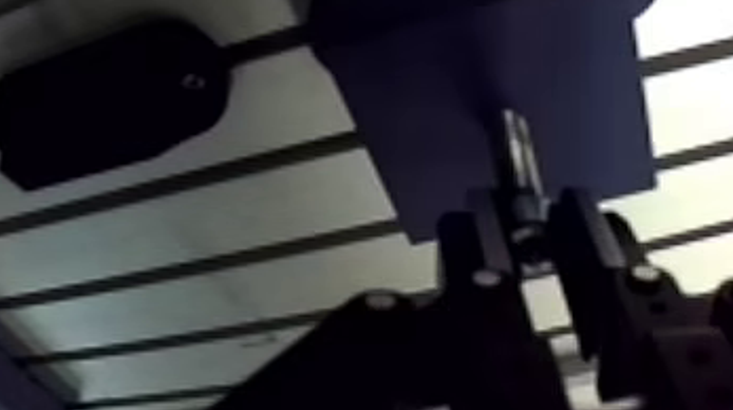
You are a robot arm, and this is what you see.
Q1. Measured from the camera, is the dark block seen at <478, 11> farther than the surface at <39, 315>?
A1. No.

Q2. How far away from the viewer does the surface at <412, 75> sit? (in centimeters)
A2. 19.6

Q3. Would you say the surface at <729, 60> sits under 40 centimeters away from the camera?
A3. Yes.

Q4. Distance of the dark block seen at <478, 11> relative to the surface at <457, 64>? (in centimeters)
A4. 1.5

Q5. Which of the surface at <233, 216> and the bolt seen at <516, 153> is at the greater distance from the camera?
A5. surface at <233, 216>

